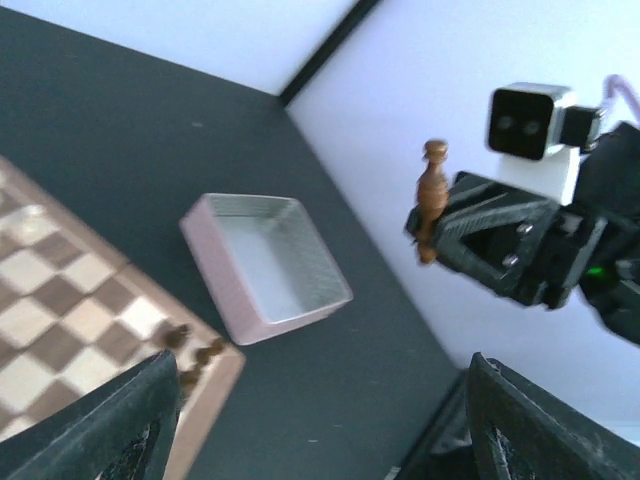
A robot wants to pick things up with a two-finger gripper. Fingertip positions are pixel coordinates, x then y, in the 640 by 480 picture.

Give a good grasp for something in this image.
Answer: [[287, 308], [305, 338]]

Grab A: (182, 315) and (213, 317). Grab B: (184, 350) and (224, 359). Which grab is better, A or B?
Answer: B

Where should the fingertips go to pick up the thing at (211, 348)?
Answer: [[188, 356], [221, 356]]

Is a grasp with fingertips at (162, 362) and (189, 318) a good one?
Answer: Yes

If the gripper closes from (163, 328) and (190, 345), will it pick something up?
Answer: Yes

